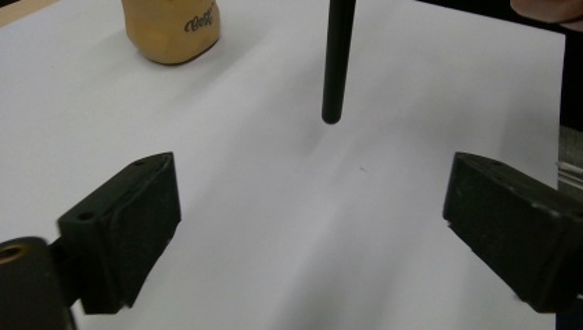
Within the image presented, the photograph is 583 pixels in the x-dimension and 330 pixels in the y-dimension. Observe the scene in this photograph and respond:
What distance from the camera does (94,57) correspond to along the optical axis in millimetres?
273

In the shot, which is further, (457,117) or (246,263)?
(457,117)

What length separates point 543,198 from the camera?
0.070 metres

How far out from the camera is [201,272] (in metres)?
0.159

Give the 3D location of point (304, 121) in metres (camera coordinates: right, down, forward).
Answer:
(0.010, -0.034, 0.234)

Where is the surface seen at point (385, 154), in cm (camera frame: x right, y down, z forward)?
(6.8, -0.8, 21.7)

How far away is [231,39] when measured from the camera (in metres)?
0.302

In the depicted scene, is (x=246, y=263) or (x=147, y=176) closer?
(x=147, y=176)

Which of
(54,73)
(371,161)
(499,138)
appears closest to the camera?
(371,161)

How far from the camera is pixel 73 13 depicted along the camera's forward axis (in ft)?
1.047

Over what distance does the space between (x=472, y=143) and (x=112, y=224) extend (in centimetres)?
24.3

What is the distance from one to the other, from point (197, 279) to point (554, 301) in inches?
5.70

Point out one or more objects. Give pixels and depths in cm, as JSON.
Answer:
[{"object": "makeup brush", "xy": [337, 62], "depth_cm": 15.7}]

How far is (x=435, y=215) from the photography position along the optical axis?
0.616 feet

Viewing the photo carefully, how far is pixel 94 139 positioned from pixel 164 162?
0.164m

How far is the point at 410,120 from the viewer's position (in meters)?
0.241

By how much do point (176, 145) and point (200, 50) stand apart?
0.359 ft

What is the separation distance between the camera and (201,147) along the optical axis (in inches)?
8.37
